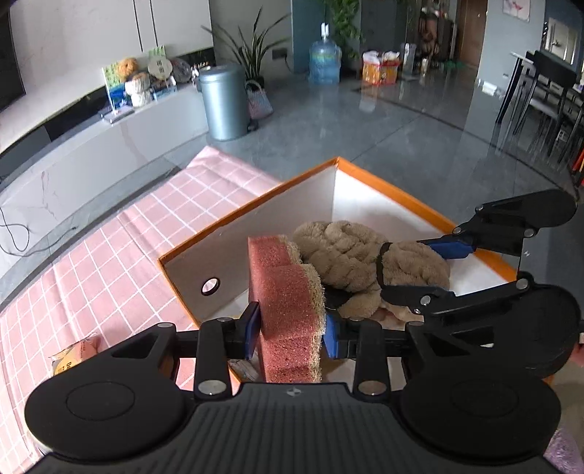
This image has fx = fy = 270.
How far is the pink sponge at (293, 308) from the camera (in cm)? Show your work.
Physical size ~ 2.8 cm
Opposite edges: (260, 309), (325, 308)
Size in the image = sqrt((325 - 260)**2 + (309 - 308)**2) = 65 px
Depth = focal length * physical size / size in the image = 270 * 2.8 / 65 = 11.6 cm
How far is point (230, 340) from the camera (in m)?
0.090
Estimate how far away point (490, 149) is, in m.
1.411
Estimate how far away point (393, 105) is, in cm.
177.8
